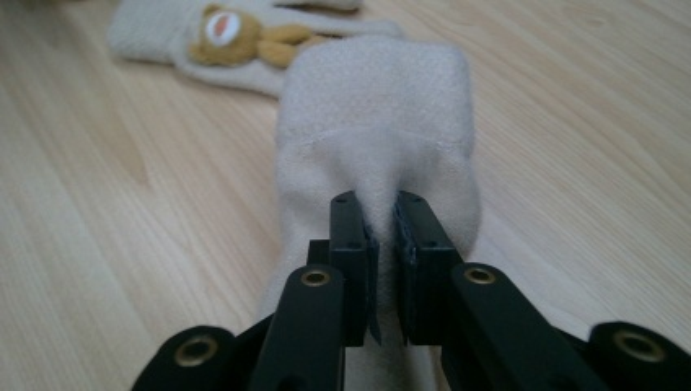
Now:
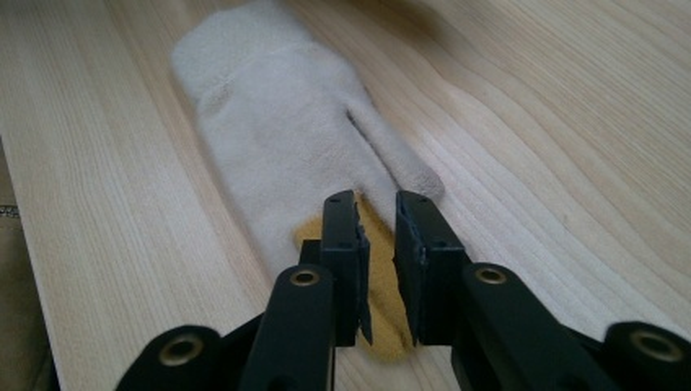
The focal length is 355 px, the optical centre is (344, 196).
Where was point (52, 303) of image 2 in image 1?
out of view
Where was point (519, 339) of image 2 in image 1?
on the gripper
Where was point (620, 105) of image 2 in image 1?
[505, 156]
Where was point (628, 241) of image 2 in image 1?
hidden
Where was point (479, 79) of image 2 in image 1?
hidden
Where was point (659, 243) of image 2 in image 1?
[541, 286]
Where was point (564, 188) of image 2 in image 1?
hidden
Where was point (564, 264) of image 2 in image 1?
hidden
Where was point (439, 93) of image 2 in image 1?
hidden
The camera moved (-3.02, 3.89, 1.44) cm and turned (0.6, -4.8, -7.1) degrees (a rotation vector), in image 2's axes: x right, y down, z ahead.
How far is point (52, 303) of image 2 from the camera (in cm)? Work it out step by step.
Match in image 1: out of view, so can't triangulate
Depth by eye ≈ 16.0 cm
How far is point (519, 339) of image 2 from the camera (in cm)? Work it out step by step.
Match in image 1: it moves with the camera, so can't triangulate
Depth by eye ≈ 5.4 cm
